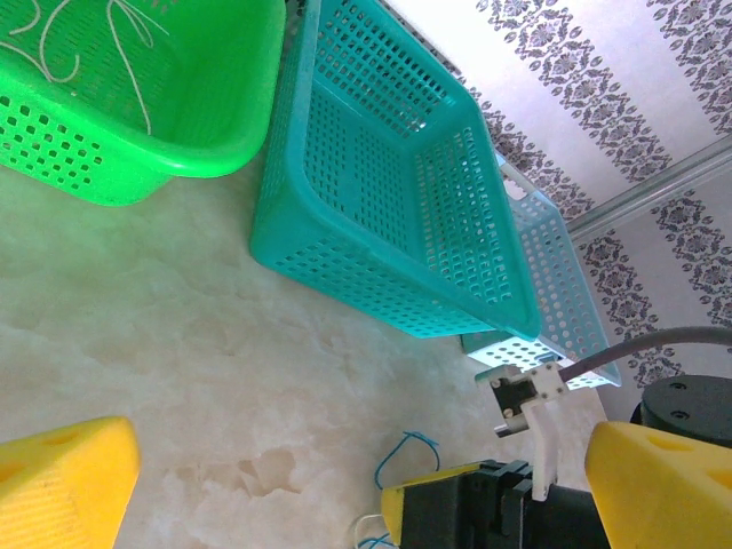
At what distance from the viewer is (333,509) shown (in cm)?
28.8

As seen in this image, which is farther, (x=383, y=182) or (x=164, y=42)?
(x=383, y=182)

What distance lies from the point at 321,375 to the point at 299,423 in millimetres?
43

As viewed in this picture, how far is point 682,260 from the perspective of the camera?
28.76 inches

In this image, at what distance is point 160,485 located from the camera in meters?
0.227

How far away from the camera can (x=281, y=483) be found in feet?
0.894

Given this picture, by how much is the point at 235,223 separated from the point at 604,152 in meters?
0.642

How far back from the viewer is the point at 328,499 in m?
0.289

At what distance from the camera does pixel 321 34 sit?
0.463 meters

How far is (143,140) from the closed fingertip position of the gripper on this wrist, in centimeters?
16.6

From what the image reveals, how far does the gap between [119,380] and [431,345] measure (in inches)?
11.34

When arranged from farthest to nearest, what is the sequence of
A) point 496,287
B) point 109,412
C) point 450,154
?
point 450,154 > point 496,287 > point 109,412

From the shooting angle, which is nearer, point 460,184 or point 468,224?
point 468,224

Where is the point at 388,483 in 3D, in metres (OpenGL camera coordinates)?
(0.022, -0.150, -0.329)

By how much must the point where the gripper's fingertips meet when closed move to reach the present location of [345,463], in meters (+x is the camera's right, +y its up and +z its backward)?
(-0.009, -0.094, -0.217)

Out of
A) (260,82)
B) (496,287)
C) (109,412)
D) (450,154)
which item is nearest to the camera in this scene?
(109,412)

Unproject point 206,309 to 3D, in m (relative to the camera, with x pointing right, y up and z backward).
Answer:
(-0.098, -0.020, -0.291)

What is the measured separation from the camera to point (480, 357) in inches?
18.81

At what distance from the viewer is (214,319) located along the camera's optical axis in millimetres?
292

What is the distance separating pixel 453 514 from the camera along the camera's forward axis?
251mm

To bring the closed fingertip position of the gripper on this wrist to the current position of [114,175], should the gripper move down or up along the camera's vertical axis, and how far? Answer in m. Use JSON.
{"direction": "up", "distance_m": 0.088}

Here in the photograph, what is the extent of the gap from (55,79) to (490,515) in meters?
0.368

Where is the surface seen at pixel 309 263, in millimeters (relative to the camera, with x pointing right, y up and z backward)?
(-34, 10, -317)

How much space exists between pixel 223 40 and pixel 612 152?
0.637 meters

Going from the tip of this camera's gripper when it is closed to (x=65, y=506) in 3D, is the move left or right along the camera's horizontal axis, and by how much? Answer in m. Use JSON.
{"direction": "left", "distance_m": 0.049}

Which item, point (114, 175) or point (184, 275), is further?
point (184, 275)

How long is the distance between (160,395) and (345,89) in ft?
1.301
